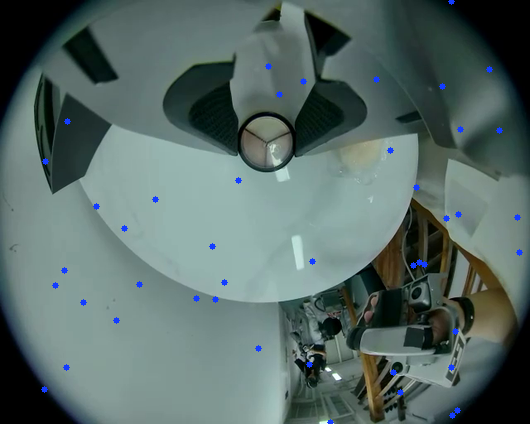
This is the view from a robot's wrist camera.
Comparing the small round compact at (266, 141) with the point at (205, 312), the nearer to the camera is the small round compact at (266, 141).
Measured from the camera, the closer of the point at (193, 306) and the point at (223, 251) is the point at (223, 251).
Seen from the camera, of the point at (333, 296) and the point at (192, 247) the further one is the point at (333, 296).
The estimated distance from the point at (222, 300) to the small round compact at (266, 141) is 773 mm.
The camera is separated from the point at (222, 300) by 592 mm.
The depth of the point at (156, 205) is 143 mm.
